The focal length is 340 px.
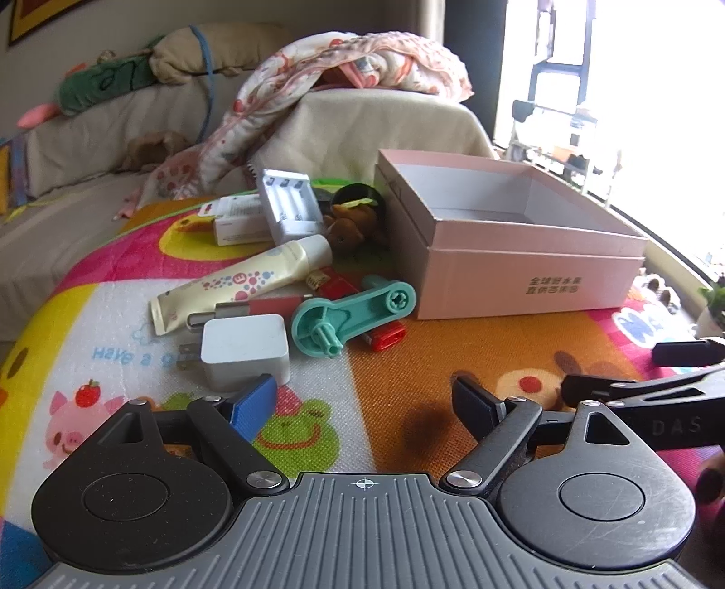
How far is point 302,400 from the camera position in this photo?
6.24 inches

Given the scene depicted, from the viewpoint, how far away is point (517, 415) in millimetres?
84

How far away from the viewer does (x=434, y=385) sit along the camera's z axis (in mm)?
170

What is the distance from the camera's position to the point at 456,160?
342 millimetres

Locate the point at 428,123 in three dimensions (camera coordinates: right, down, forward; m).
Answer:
(0.090, -0.243, 0.421)

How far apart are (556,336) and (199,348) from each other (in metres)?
0.228

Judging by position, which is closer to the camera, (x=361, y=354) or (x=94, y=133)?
(x=361, y=354)

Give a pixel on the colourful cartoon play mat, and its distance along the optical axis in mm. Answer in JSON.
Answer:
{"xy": [407, 362], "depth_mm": 184}

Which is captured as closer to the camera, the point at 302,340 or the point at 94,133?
the point at 302,340

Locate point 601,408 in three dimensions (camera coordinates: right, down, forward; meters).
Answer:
(0.071, 0.033, 0.080)

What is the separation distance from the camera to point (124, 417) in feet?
0.242

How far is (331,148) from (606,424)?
43.8 cm

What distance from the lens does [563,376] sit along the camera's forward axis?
0.176m

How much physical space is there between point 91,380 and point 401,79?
0.530m

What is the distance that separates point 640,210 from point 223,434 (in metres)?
2.591

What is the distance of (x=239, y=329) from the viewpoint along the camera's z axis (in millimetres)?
169

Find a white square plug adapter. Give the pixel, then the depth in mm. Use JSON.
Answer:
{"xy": [245, 351], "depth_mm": 155}

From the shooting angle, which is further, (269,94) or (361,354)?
(269,94)

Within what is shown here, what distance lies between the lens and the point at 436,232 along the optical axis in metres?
0.178
